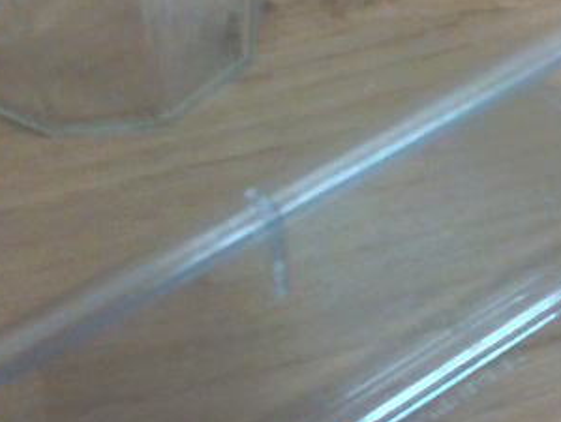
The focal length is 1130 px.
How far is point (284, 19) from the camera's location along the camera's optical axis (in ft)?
0.800

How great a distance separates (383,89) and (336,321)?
0.176 feet

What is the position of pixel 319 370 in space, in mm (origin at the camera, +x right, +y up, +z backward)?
(7, -29, -207)

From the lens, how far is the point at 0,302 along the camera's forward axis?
0.698 ft

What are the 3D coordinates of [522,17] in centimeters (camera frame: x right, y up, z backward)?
(5.2, 4.2, -24.6)

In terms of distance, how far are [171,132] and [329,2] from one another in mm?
46

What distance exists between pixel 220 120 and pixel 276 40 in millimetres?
23

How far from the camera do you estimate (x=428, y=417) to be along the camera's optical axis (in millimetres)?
203

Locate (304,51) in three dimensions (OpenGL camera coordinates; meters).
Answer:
(0.005, 0.033, -0.240)

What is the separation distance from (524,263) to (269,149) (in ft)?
0.182

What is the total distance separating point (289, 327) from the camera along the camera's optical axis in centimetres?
21.1

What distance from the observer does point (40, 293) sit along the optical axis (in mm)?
213

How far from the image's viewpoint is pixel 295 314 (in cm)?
21.2

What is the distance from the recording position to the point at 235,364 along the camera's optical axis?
0.680ft

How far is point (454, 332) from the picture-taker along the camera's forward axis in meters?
0.211

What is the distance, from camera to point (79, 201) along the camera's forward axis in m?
0.223
